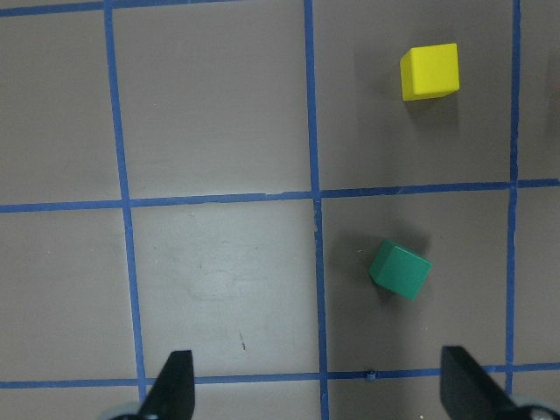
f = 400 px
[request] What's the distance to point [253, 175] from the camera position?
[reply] It's 0.503 m away.
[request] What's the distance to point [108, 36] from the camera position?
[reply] It's 0.487 m away.
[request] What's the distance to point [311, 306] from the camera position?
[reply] It's 0.521 m away.
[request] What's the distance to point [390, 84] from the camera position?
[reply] It's 0.486 m away.
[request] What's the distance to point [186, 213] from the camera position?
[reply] It's 0.511 m away.
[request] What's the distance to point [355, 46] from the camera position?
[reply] It's 0.482 m away.
